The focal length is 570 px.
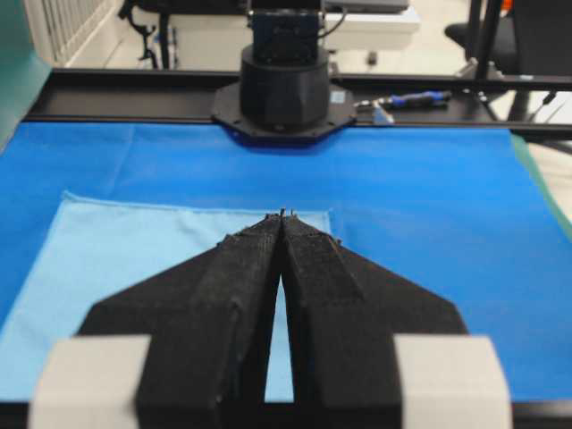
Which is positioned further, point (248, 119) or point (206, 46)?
point (206, 46)

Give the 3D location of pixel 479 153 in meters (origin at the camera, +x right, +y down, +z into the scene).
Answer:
(0.235, -0.066, 0.654)

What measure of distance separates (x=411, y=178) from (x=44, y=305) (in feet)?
1.782

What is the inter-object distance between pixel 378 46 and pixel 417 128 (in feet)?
1.667

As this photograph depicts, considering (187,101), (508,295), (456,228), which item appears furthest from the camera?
(187,101)

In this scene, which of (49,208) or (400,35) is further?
(400,35)

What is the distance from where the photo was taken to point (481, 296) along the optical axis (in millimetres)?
106

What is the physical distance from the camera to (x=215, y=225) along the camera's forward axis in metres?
0.524

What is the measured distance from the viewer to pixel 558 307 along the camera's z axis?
93 millimetres

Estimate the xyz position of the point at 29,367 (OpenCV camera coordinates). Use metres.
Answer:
(-0.039, 0.025, 0.090)

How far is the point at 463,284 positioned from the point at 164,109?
0.662 meters

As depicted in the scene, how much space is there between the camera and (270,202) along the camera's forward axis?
0.558m

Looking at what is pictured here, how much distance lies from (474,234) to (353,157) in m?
0.171

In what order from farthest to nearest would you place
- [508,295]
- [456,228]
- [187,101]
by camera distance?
[187,101] → [456,228] → [508,295]

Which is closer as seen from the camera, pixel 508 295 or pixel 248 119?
pixel 508 295

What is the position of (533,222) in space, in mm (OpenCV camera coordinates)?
(245, 11, 540)

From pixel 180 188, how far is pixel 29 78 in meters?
0.316

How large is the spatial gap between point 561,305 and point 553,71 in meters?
1.563

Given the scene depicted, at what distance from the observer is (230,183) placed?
587 mm

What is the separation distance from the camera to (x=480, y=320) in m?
0.107

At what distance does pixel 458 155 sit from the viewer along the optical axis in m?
0.647

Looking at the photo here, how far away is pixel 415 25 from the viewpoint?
111.7 centimetres

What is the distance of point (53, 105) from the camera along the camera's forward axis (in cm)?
73.8
